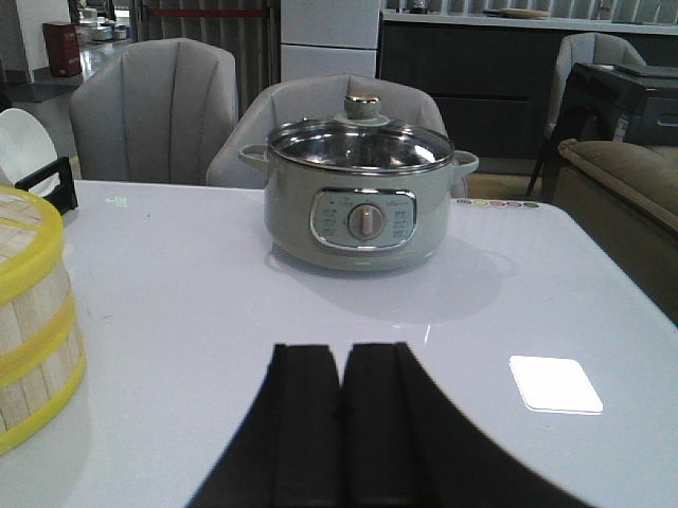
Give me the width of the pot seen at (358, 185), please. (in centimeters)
approximately 24.8 cm

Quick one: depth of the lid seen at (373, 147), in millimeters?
approximately 642 mm

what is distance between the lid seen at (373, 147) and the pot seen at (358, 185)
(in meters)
approximately 0.098 m

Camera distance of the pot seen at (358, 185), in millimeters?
approximately 564 mm

